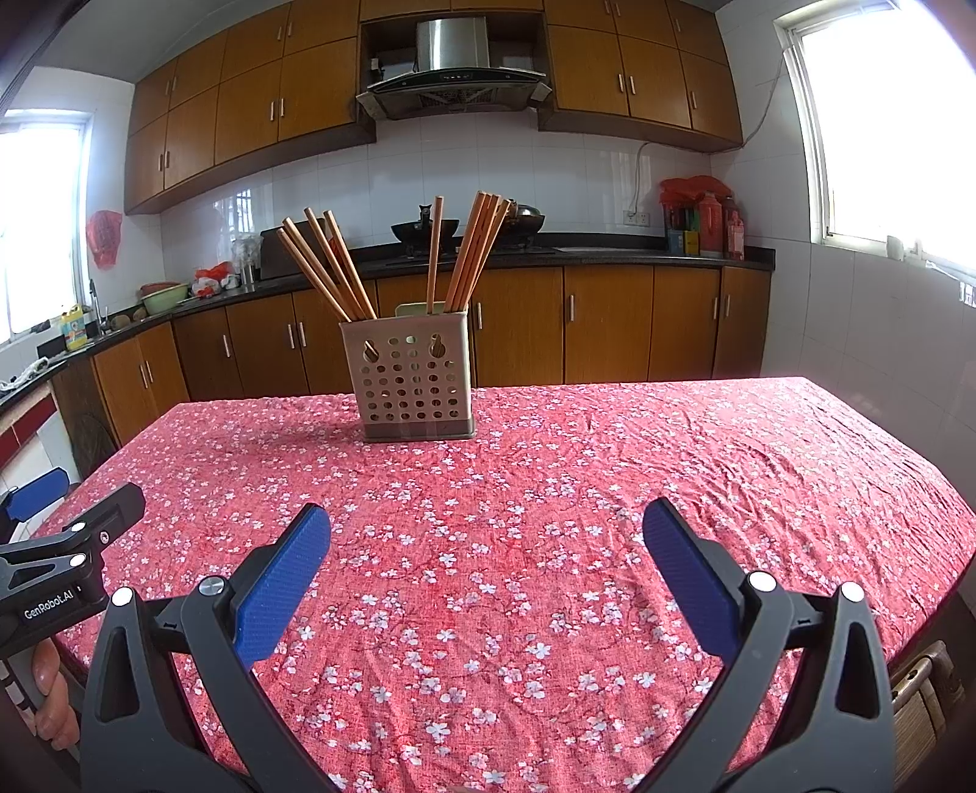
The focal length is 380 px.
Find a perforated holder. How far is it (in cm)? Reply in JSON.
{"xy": [408, 365], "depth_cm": 38.1}
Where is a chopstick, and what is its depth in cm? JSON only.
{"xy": [282, 235], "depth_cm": 26.5}
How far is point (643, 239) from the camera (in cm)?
192.2
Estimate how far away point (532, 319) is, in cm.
151.5
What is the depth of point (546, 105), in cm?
144.4
